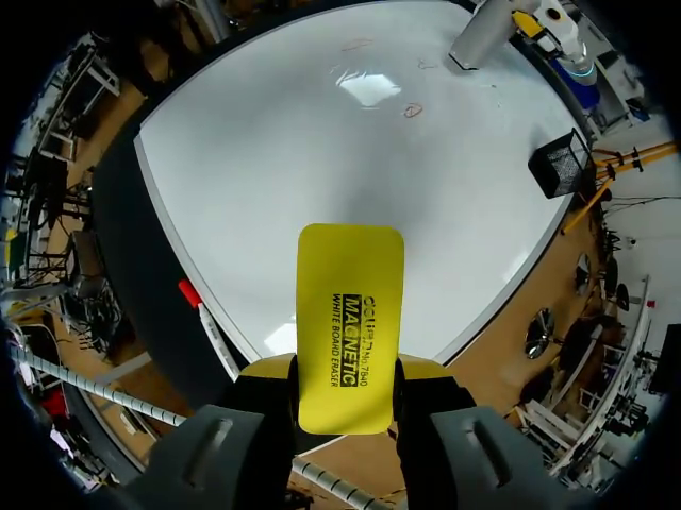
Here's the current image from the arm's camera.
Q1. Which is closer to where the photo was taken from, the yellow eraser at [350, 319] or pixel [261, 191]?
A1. the yellow eraser at [350, 319]

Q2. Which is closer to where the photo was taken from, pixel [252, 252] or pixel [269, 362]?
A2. pixel [269, 362]

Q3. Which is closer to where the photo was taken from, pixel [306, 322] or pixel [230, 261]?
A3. pixel [306, 322]

